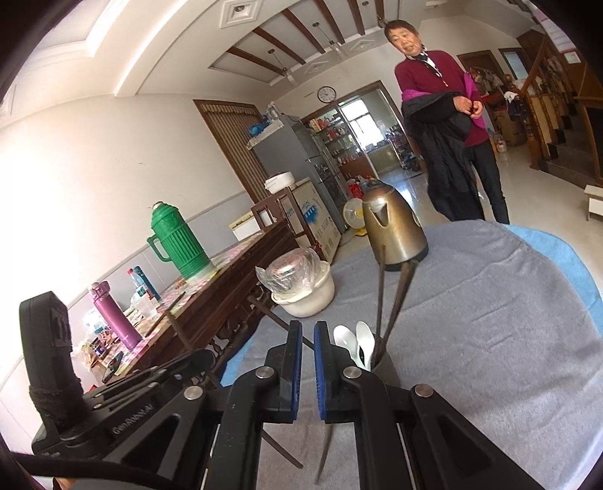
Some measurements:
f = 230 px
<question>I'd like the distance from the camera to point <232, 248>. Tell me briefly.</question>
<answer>Relative to the camera, point <232, 248> sits at a depth of 105.8 cm.</answer>
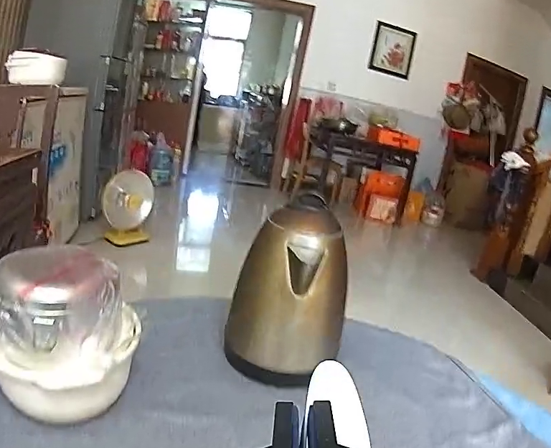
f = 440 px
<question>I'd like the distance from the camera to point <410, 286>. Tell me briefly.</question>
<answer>Relative to the camera, point <410, 286> sits at a depth of 267.5 cm.</answer>
